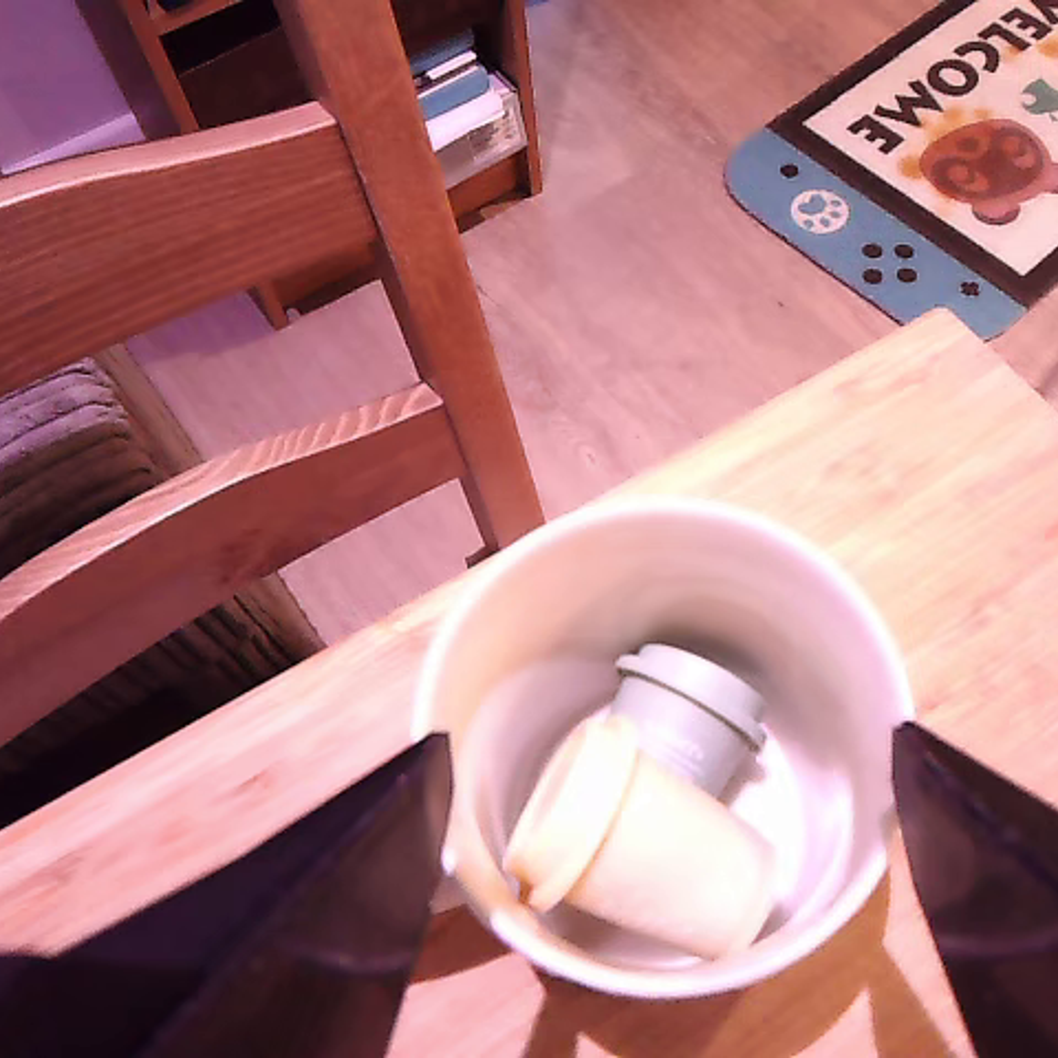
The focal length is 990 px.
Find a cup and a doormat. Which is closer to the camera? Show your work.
Cup: pixel (717, 583), depth ≈ 19.2 cm
Doormat: pixel (957, 170), depth ≈ 135.5 cm
Depths: 19.2 < 135.5
Closer to the camera: cup
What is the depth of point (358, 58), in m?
0.321
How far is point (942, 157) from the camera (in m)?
1.366
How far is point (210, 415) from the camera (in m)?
1.180
